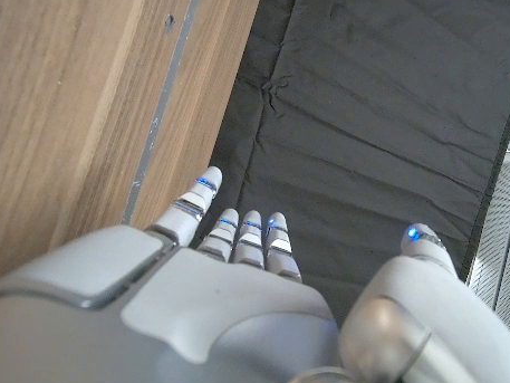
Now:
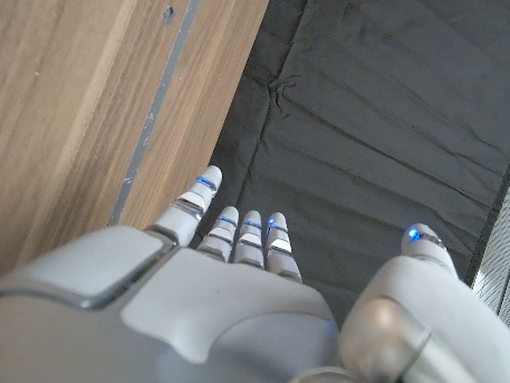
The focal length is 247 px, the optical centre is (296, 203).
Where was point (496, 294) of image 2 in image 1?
[493, 278]
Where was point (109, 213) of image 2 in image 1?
[121, 216]
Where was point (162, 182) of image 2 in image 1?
[166, 185]
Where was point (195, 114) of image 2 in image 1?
[195, 118]
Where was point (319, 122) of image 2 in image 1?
[313, 120]
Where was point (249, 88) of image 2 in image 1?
[242, 91]
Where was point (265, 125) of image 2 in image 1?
[260, 126]
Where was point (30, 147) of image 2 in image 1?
[54, 152]
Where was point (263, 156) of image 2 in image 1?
[260, 157]
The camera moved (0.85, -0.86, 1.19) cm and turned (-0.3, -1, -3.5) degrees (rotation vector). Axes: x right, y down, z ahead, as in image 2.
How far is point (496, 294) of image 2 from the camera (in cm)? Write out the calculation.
Match in image 1: (493, 278)
Lens distortion: small, but non-square pixels can throw off triangulation
Estimated depth ≈ 136.4 cm
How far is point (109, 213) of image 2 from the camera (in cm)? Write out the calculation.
Match in image 1: (121, 216)
Lens distortion: small
With the camera's turn undone = (121, 216) rotated by (0.3, 1, 3.5) degrees = (127, 204)
Shift in x = 127 - 109 = 18 px
Pixels from centre = 127 - 296 = -169 px
Depth = (focal length · move right - pixels from centre · move ahead) / shift = (247 · 0.85 - (-169) · 1.19) / 18 = (209.95 - (-201.11)) / 18 = 411.06 / 18 = 22.8 cm
